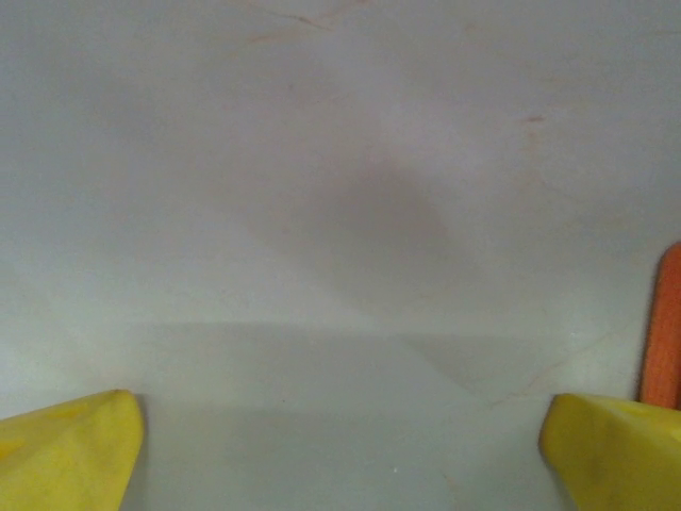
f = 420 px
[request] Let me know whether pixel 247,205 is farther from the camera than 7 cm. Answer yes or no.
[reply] yes
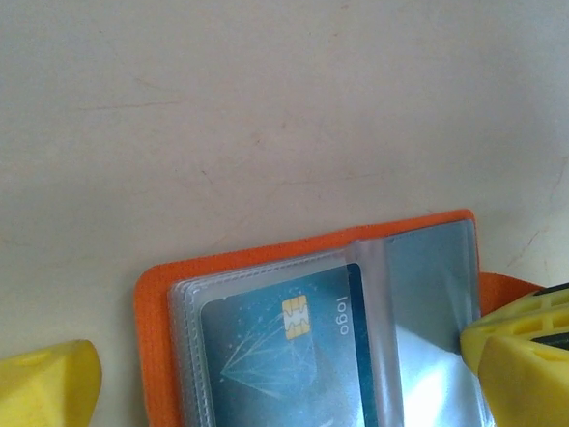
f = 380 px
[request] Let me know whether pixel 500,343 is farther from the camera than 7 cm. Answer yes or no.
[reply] yes
